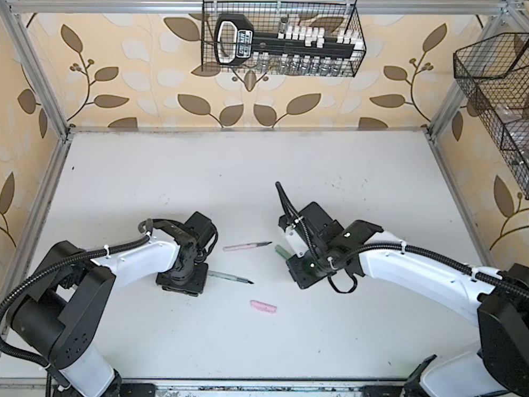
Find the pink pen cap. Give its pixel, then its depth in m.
(254, 304), 0.877 m
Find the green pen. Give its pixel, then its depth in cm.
(227, 277), 91.3 cm
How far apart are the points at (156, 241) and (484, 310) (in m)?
0.44
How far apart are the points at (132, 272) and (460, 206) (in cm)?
96.2
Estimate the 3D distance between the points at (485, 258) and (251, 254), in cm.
60.3
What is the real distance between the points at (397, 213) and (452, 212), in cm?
15.3
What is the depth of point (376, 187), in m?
1.09
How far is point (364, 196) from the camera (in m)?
1.07
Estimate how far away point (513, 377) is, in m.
0.45
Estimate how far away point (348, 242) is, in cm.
62.1
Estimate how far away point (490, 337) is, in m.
0.44
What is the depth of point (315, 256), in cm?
67.5
